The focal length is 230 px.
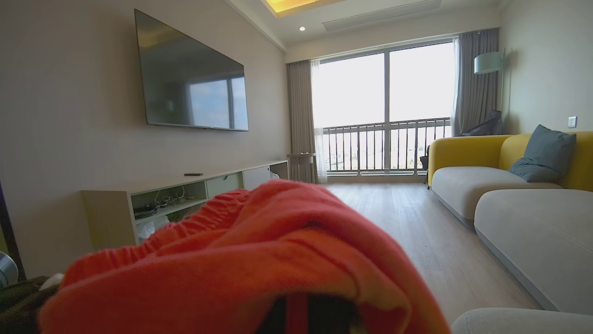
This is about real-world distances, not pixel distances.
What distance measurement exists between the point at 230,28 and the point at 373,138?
2392 mm

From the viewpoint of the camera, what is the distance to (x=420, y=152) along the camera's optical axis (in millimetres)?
3278

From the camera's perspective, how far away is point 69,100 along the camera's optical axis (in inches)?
45.73

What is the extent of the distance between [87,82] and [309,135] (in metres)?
2.680

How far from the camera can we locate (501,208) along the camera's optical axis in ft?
3.581

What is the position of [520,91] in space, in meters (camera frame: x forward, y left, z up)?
(2.250, -2.285, 0.773)

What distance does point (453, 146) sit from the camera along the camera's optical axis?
2.318 m

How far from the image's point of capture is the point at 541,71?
1916 millimetres

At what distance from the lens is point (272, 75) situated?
321.6 centimetres

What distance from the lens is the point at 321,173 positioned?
3.576 meters

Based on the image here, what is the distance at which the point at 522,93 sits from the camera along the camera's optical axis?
2.223 m

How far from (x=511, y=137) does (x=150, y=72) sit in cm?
297.2

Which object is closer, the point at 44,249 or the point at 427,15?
the point at 44,249

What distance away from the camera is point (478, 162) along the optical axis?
2.191 meters

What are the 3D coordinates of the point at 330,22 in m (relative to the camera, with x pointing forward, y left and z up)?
(2.976, -0.447, 1.894)

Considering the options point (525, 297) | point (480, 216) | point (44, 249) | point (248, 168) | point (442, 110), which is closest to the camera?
point (525, 297)

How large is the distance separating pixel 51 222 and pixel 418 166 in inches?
146.96

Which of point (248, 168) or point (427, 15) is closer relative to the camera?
point (248, 168)

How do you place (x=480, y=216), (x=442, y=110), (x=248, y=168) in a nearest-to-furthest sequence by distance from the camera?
(x=480, y=216), (x=248, y=168), (x=442, y=110)

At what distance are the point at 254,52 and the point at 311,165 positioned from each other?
1.691 m

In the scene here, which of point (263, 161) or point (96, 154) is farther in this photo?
point (263, 161)

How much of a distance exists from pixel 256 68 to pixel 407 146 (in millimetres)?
2362

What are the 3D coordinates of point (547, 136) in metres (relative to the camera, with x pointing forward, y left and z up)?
(1.394, -1.596, 0.197)
